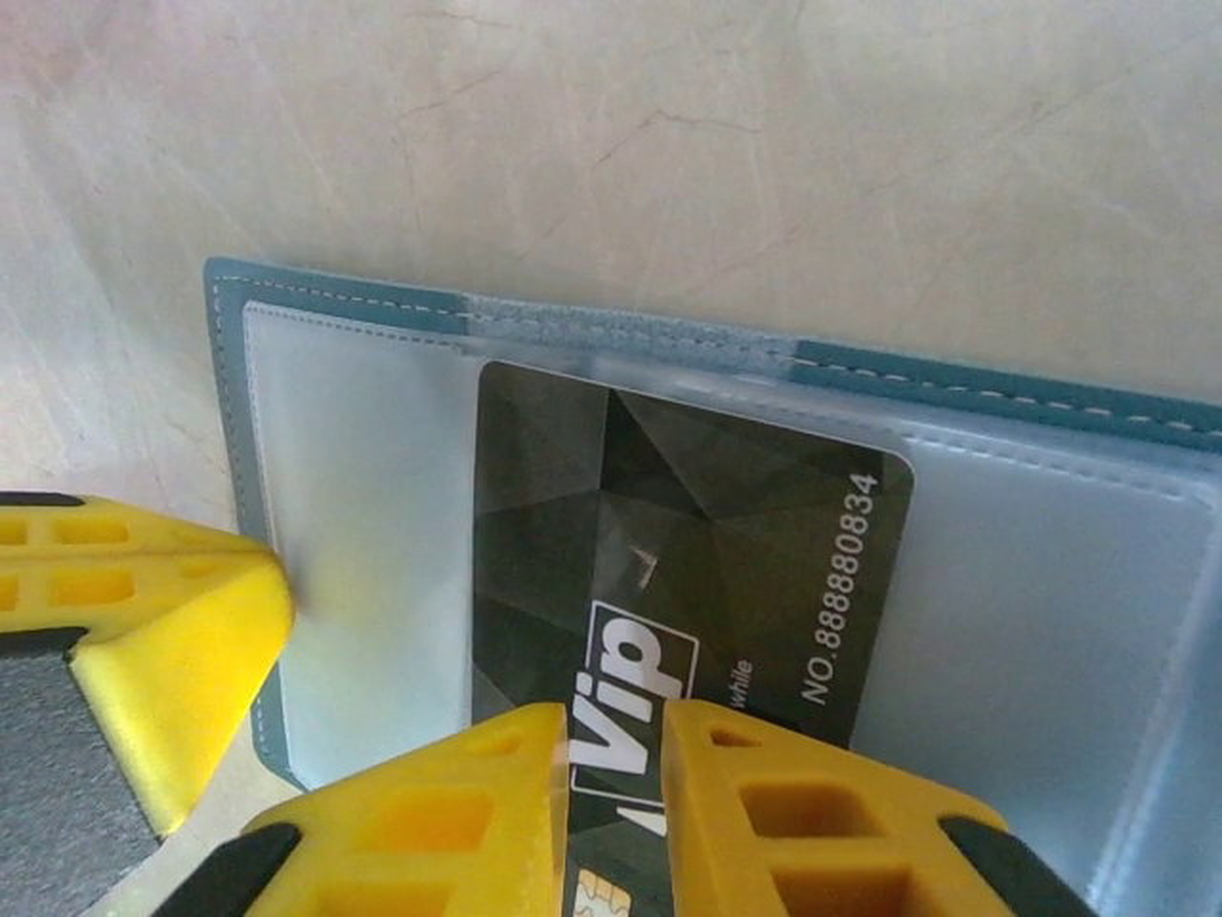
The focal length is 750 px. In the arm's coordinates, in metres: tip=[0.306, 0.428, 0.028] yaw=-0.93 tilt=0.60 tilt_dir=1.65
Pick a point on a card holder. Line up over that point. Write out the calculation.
Card holder: pixel (1045, 679)
Spot straight below the gripper: (632, 727)
Offset right in the image ~ 0.046 m
Offset up in the image ~ 0.016 m
Image right, in the arm's axes = (cos(yaw), sin(yaw)) = (cos(-0.93), sin(-0.93)) = (0.598, -0.802)
Image up, in the arm's axes = (-sin(yaw), cos(yaw)) = (0.802, 0.598)
Move = offset right * image right + offset up * image up = 0.046 * (0.598, -0.802) + 0.016 * (0.802, 0.598) = (0.040, -0.027) m
New position = tip + move = (0.306, 0.428) + (0.040, -0.027) = (0.346, 0.401) m
Distance to move = sqrt(0.040**2 + (-0.027)**2) = 0.048 m
Lined up to begin with (within 0.02 m)? 0.048 >= 0.02, so no
